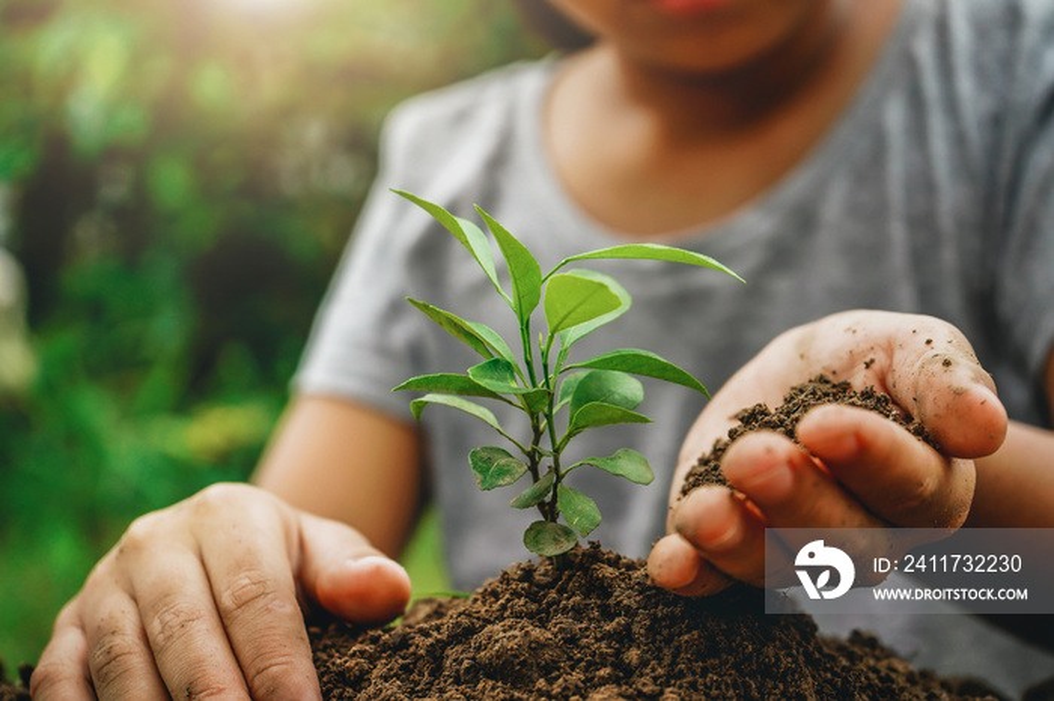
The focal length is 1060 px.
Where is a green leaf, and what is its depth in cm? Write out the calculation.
Location: (649, 256)
Edge pixels: (560, 260), (743, 280)
Apparent size = √((743 − 560)² + (280 − 260)²) = 184 px
True size ≈ 4.6 cm
Distance = focal length × true size / apparent size = 1060 × 4.6 / 184 = 26.5 cm
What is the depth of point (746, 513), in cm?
25.2
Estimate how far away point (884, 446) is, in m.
0.237
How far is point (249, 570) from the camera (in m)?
0.313
